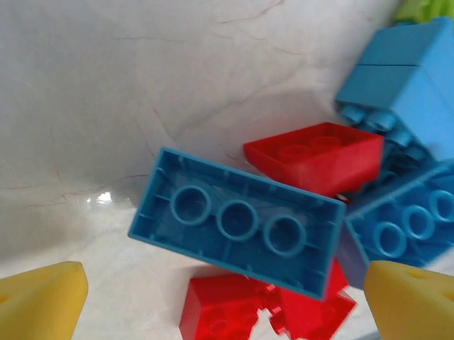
<question>Would the light blue lego at column 401, row 223 have to shift to the right or to the left to be centred horizontally in the shot?</question>
<answer>left</answer>
<question>Is the red lego at column 328, row 159 too far for the gripper's fingertips, given they can travel 44mm at most?</question>
<answer>Yep.</answer>
<question>Take the red lego at column 328, row 159 as the reference point: in the frame, is the blue brick at column 268, row 230 up or down from it?</question>
<answer>down</answer>
<question>if the gripper shifts left, is it moving away from the blue brick at column 268, row 230?</question>
<answer>Yep.</answer>
<question>As the frame is displayed, does the red lego at column 328, row 159 sit down or up from the light blue lego at column 401, row 223?</question>
<answer>up</answer>
